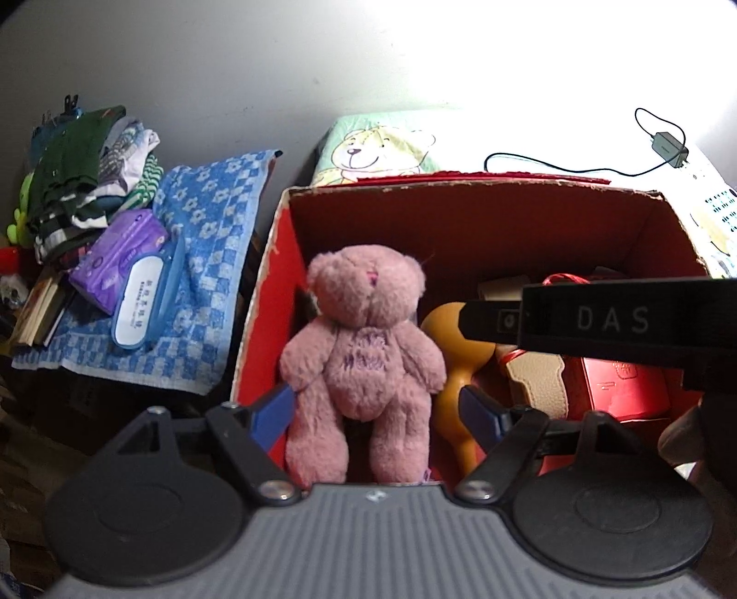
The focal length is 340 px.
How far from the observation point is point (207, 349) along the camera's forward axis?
13.06 inches

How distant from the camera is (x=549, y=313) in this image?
84 millimetres

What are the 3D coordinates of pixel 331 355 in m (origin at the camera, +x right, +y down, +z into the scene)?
(-0.028, 0.029, 0.194)

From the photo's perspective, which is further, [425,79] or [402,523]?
[425,79]

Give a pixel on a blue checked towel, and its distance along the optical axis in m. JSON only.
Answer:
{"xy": [203, 258], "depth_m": 0.397}

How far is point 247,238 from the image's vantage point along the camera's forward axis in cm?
42.1

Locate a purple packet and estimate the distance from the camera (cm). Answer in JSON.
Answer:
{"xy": [120, 258], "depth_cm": 36.9}

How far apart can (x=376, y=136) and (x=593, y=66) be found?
0.414 meters

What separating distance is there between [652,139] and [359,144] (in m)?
0.561

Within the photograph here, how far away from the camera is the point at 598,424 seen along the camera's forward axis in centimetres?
8.0

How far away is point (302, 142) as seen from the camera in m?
0.596

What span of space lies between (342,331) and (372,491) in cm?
14.0

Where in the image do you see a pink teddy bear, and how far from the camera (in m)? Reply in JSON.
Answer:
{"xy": [364, 350], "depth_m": 0.193}

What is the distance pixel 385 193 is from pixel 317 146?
1.542ft

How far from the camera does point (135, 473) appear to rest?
0.053m

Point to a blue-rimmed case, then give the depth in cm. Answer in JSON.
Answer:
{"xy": [138, 300], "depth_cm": 37.3}

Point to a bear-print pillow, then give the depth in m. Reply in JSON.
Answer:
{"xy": [383, 148], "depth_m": 0.464}

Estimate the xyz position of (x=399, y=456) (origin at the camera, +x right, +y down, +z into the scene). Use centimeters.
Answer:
(1.2, 9.1, 19.2)

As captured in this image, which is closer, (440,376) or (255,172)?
(440,376)

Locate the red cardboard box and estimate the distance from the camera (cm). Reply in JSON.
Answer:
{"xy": [272, 295], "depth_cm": 19.3}

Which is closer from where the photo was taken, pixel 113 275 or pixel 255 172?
pixel 113 275

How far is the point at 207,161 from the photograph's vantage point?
0.625 meters

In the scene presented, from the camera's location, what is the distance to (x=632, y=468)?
56 millimetres
